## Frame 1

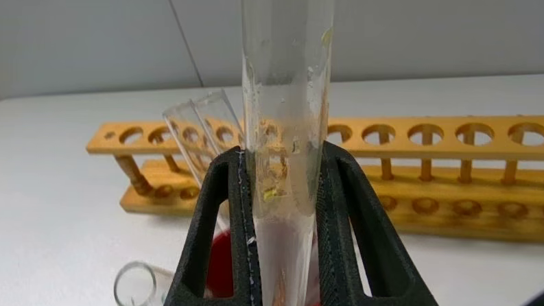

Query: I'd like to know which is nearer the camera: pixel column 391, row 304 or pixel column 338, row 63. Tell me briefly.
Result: pixel column 391, row 304
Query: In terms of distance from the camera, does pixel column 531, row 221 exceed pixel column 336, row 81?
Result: no
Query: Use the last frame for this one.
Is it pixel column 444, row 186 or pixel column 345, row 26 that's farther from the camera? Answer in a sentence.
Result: That's pixel column 345, row 26.
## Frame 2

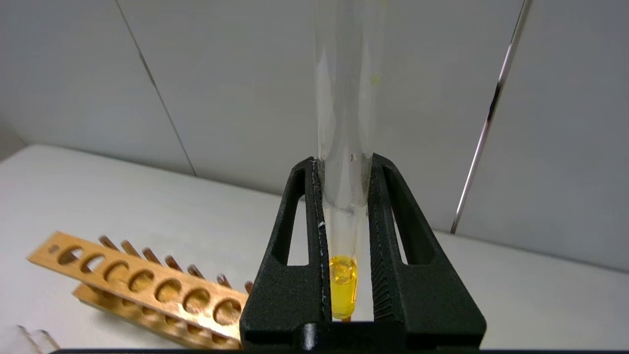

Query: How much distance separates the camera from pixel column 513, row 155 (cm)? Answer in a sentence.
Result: It's about 30.1 cm away.
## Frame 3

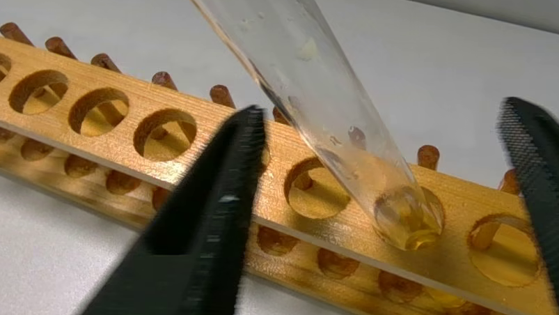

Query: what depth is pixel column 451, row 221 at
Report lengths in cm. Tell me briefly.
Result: 13.2 cm from the camera.
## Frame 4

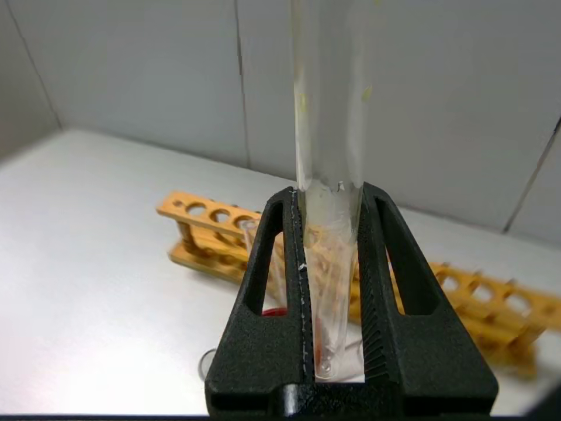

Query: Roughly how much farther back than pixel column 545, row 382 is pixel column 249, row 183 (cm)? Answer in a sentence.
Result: My estimate is 26.2 cm.
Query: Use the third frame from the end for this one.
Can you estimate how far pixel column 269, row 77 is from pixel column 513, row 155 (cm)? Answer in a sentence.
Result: My estimate is 25.6 cm.
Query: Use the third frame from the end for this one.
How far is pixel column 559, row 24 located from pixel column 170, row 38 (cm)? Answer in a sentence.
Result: That's roughly 36.5 cm.
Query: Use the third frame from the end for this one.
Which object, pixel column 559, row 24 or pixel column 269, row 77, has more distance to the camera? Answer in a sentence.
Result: That's pixel column 269, row 77.
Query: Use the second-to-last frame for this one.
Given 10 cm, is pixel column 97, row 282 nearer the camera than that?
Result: no
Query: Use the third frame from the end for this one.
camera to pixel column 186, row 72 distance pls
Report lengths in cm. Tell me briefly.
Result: Maybe 38.5 cm.
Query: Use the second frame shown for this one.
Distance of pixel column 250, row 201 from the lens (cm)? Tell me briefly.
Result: Estimated at 47.0 cm.
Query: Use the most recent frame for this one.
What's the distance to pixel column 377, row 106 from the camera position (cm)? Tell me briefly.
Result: Around 48.5 cm.
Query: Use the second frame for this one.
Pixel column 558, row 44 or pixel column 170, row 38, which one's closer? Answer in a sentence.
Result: Pixel column 558, row 44 is closest.
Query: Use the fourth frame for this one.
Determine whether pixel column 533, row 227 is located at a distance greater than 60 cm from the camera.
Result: no
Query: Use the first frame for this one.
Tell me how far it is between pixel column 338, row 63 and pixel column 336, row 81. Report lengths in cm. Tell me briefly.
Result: 2.4 cm
